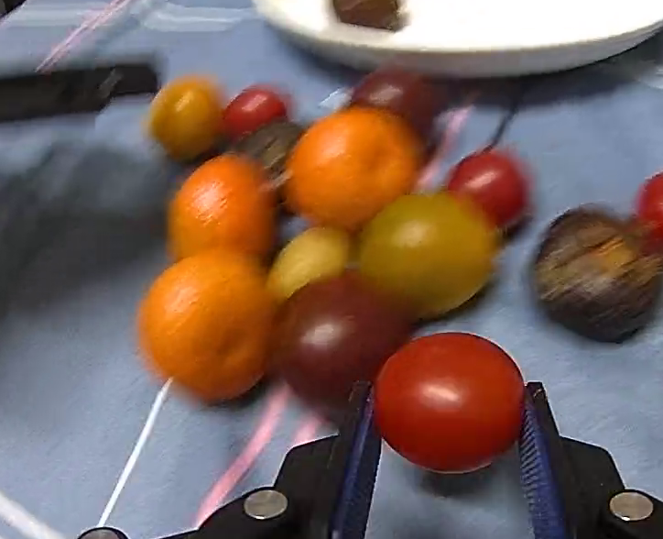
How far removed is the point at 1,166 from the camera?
0.299m

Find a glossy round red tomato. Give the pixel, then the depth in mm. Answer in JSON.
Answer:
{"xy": [449, 401], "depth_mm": 105}

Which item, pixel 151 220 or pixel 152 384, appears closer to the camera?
pixel 152 384

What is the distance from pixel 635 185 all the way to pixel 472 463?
145mm

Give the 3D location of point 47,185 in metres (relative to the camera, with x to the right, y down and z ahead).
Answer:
(-0.154, -0.042, 0.273)

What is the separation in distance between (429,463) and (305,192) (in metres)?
0.107

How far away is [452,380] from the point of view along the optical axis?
4.18 inches

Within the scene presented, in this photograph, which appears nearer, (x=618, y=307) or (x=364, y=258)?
(x=618, y=307)

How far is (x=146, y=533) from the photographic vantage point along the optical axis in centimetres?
15.0

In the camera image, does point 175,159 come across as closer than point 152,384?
No

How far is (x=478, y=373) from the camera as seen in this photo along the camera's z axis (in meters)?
0.106

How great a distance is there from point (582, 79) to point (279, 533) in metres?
0.247

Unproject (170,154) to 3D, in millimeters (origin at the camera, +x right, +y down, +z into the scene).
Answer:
(-77, -52, 253)

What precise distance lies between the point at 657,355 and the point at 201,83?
216 millimetres

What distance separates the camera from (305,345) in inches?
5.70

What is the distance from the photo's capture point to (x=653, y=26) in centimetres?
21.0

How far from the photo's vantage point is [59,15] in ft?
1.428

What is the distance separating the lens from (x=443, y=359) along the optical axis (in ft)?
0.360
